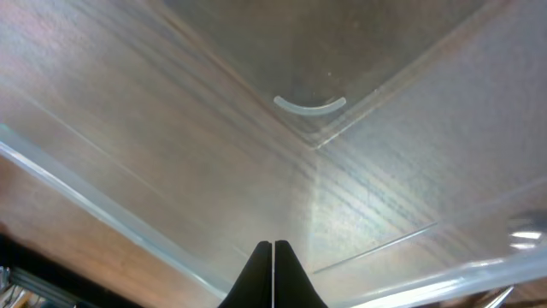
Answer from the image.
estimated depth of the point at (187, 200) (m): 0.222
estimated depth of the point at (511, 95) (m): 0.131
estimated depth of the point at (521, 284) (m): 0.194
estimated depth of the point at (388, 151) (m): 0.160
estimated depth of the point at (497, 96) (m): 0.132
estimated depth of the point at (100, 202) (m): 0.250
